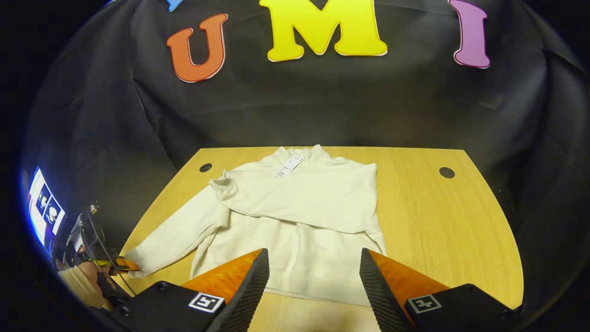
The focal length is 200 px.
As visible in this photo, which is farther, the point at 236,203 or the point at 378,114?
the point at 378,114

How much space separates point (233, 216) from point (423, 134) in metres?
0.68

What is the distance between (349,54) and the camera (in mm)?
469

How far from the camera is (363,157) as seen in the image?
0.62m

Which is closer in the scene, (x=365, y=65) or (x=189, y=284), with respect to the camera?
(x=189, y=284)

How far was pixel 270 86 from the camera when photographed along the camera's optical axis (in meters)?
0.60

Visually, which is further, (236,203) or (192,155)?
(192,155)

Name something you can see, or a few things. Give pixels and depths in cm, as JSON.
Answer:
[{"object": "wooden table", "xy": [450, 222], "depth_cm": 34.2}, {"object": "cream sweatshirt", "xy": [302, 216], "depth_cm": 41.9}]

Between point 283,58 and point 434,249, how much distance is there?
694 mm

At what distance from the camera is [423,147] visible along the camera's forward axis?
0.62 m

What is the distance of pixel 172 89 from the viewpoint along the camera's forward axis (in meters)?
0.66

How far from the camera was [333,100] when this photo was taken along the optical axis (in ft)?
1.93

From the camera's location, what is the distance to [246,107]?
0.68 metres

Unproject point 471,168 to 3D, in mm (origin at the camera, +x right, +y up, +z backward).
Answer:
(606, -2, -479)

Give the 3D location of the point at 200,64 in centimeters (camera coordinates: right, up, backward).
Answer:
(-35.8, 41.8, -57.3)

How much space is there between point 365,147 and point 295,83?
0.35 metres

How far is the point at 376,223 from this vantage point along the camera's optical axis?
38.2 cm

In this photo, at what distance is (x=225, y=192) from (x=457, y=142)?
32.83 inches
